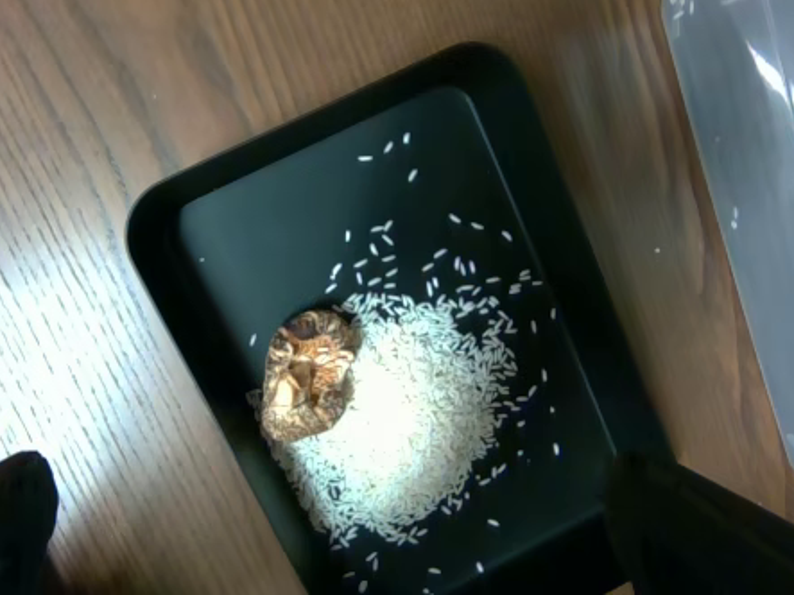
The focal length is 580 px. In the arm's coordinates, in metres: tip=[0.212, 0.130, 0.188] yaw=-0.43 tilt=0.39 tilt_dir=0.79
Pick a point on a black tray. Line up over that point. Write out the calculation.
Black tray: pixel (241, 224)
Where the gripper would land: (272, 305)
Error right in the image ≈ -0.015 m
Error up in the image ≈ 0.039 m
Image right, in the arm's axes = (cos(yaw), sin(yaw)) = (cos(-0.43), sin(-0.43)) = (0.909, -0.417)
Image up, in the arm's axes = (-sin(yaw), cos(yaw)) = (0.417, 0.909)
Move = error right × image right + error up × image up = -0.015 × (0.909, -0.417) + 0.039 × (0.417, 0.909) = (0.003, 0.042) m
New position = tip + move = (0.212, 0.130) + (0.003, 0.042) = (0.215, 0.172) m
Length of the move = √(0.003² + 0.042²) = 0.042 m
Lined up to begin with (within 0.02 m)? 0.042 ≥ 0.02, so no
